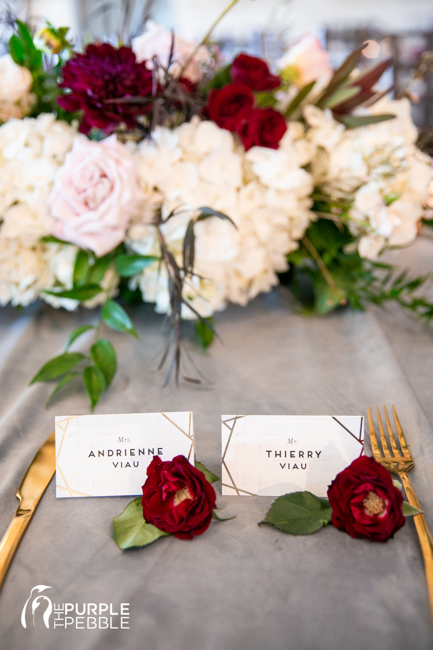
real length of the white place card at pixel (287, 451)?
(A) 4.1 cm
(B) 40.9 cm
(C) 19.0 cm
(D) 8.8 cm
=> D
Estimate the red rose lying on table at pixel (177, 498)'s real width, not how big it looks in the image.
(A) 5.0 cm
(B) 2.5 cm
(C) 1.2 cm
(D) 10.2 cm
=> A
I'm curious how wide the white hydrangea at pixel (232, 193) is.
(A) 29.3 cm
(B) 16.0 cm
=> B
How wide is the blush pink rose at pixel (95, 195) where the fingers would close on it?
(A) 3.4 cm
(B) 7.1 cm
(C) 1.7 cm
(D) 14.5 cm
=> B
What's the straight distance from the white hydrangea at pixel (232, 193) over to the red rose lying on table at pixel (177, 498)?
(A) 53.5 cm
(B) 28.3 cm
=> B
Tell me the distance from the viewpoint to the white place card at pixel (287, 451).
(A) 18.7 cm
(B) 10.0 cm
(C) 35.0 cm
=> C
